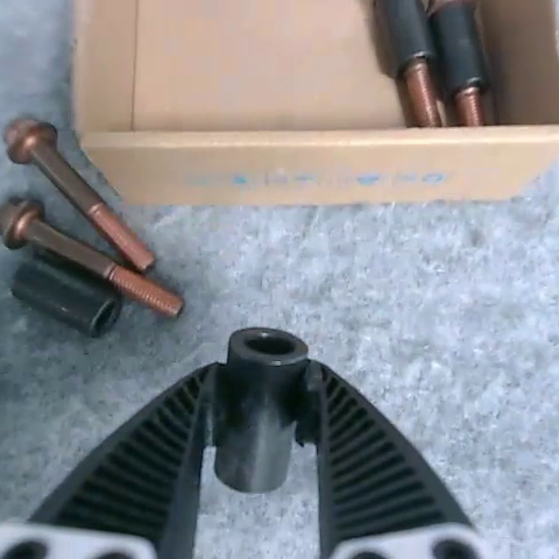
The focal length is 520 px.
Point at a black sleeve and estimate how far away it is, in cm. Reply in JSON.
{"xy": [259, 414], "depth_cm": 11.8}
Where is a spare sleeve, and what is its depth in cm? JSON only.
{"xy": [68, 297], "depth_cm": 18.4}
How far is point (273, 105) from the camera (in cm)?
21.5
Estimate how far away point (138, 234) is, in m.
0.20
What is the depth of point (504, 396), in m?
0.19
